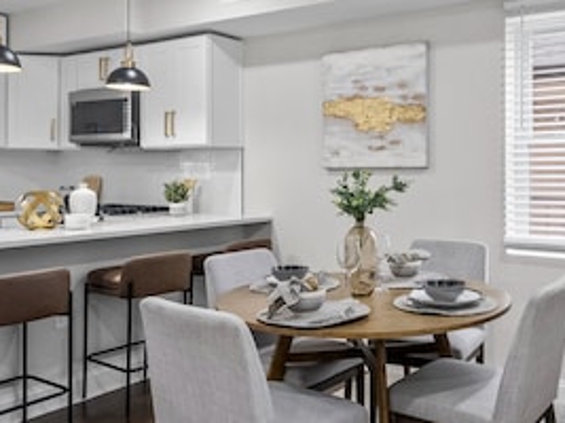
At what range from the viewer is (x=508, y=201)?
356cm

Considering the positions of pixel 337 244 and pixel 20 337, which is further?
pixel 337 244

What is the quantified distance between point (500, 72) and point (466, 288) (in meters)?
1.63

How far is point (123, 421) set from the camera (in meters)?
3.51

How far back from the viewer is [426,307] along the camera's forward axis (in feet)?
7.21

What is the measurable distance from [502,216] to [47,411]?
8.97 ft

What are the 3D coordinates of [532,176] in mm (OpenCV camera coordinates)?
(1426, -199, 3474)

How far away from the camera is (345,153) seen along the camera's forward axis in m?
4.28

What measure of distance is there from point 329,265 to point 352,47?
59.0 inches

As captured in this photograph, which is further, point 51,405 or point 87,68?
point 87,68

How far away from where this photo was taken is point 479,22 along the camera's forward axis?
12.0 feet

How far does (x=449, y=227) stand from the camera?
387 centimetres

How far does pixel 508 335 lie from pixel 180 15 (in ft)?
10.1

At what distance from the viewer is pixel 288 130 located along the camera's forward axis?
466 centimetres

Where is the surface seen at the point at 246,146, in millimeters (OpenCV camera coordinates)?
(-244, -497, 4922)

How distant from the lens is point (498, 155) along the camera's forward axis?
3612mm

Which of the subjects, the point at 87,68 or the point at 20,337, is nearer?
the point at 20,337

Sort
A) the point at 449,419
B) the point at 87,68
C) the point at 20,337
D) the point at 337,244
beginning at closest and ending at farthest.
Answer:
the point at 449,419
the point at 20,337
the point at 337,244
the point at 87,68

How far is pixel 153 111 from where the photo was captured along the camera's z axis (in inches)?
198

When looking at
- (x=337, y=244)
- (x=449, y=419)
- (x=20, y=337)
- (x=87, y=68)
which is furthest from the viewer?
(x=87, y=68)

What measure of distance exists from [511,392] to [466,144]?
211 cm

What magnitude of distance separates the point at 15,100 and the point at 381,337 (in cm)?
468

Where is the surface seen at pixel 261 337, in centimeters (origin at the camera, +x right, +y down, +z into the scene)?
(-10, 74, 387)
